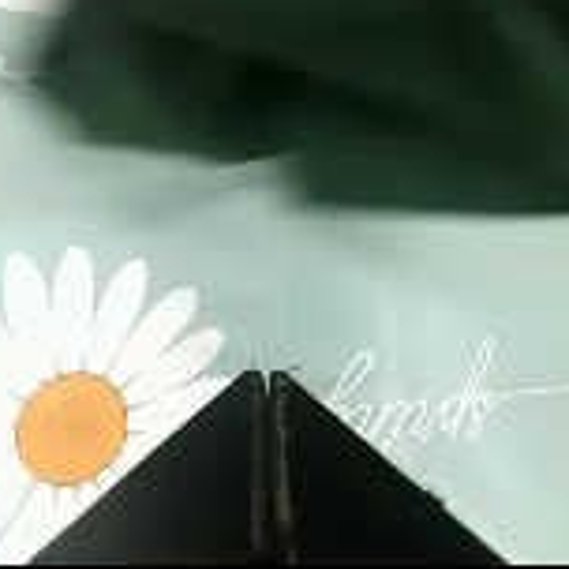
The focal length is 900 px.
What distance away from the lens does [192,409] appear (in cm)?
31.9

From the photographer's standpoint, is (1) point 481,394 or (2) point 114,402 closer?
(2) point 114,402

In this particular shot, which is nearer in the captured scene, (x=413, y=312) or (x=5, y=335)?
(x=5, y=335)

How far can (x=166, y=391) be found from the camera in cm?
31.2

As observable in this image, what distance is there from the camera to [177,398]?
0.32 metres

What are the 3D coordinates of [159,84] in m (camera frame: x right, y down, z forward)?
(-0.042, -0.066, 0.296)

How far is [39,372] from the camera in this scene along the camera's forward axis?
28.8cm

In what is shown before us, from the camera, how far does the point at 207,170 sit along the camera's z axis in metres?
0.31

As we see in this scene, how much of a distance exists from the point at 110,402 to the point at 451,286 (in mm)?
152

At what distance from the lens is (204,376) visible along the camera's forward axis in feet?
1.05

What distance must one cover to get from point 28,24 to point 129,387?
0.399 feet

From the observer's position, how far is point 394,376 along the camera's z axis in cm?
36.6

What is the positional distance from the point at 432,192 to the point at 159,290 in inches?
4.87

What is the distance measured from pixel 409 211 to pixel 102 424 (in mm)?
146

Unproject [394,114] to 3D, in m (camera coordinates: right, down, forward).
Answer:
(0.043, -0.066, 0.349)

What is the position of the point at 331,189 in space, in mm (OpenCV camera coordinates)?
(18, -36, 338)

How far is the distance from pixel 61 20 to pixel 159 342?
11.0cm

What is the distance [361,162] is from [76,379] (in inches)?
5.26

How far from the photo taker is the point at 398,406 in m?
0.37

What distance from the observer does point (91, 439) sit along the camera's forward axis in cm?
30.0
